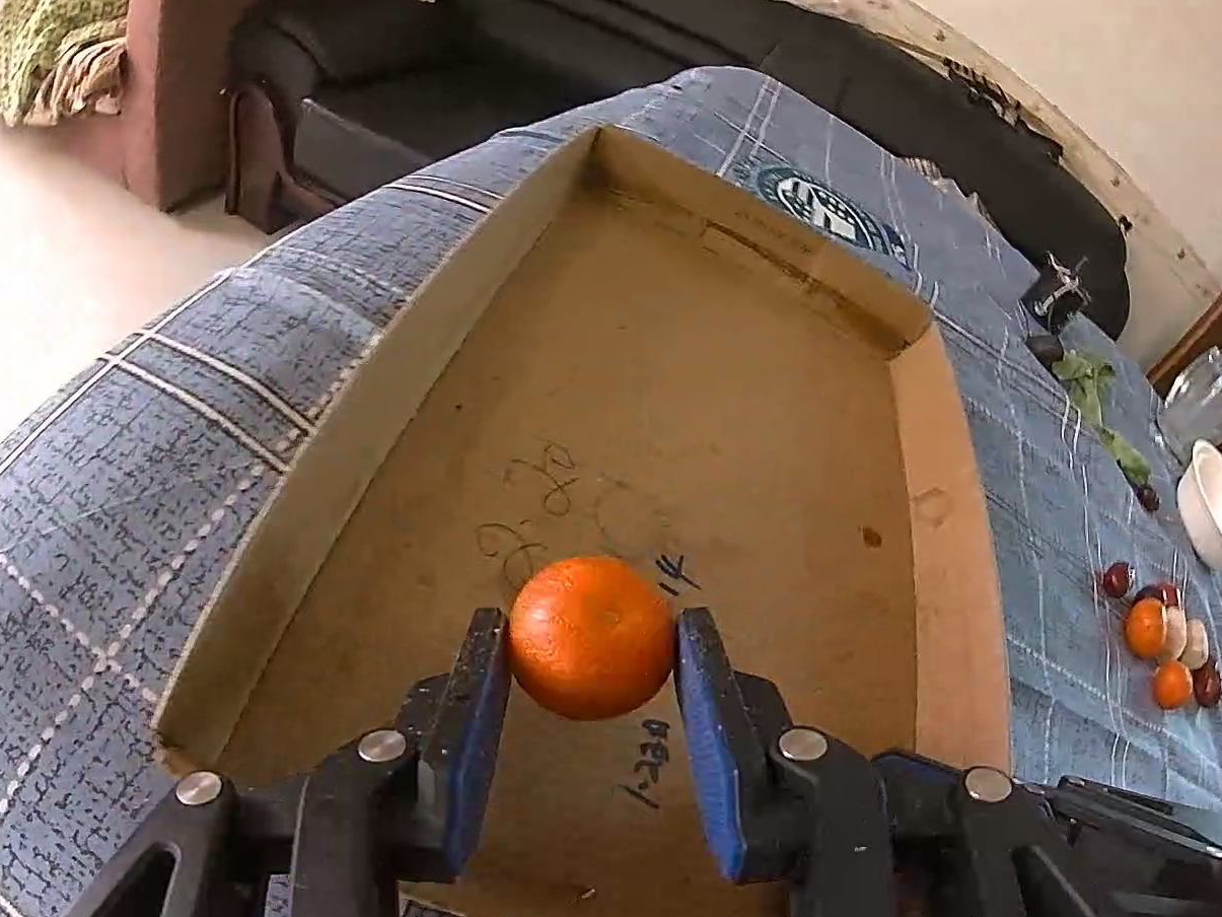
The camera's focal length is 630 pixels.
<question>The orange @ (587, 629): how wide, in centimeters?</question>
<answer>The true width of the orange @ (587, 629) is 3 cm.</answer>
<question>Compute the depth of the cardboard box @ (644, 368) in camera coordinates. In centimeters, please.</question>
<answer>Measured from the camera, the cardboard box @ (644, 368) is 23 cm away.</answer>
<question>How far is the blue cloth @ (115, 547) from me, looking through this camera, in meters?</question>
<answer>The distance from the camera to the blue cloth @ (115, 547) is 0.12 m.</answer>
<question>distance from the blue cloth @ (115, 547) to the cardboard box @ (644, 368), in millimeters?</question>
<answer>The real-world distance between the blue cloth @ (115, 547) and the cardboard box @ (644, 368) is approximately 186 mm.</answer>
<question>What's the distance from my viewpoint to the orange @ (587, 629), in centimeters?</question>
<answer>The depth of the orange @ (587, 629) is 11 cm.</answer>
